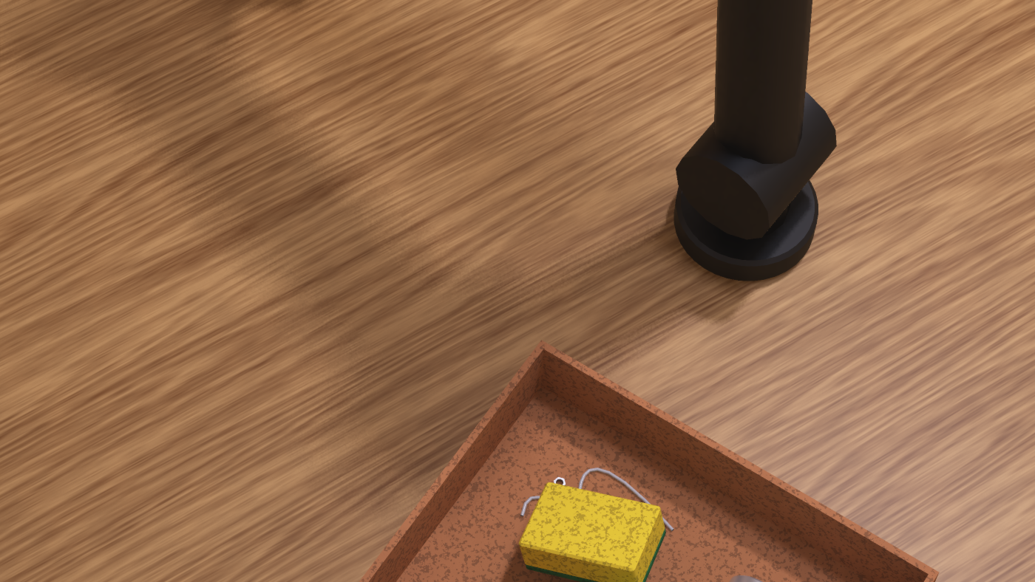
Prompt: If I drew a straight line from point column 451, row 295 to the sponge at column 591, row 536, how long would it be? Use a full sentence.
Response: The direct distance between point column 451, row 295 and the sponge at column 591, row 536 works out to 1.0 feet.

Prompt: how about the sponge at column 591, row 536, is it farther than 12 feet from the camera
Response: nope

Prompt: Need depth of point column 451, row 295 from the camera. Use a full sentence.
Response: Point column 451, row 295 appears at a camera distance of 7.3 feet.

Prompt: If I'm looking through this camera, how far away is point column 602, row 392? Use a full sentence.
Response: The distance from the camera to point column 602, row 392 is 6.9 feet.

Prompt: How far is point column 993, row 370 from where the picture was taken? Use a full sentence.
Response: The depth of point column 993, row 370 is 7.2 feet.

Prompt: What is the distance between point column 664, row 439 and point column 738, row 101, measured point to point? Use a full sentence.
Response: The 3D distance between point column 664, row 439 and point column 738, row 101 comes to 1.0 feet.

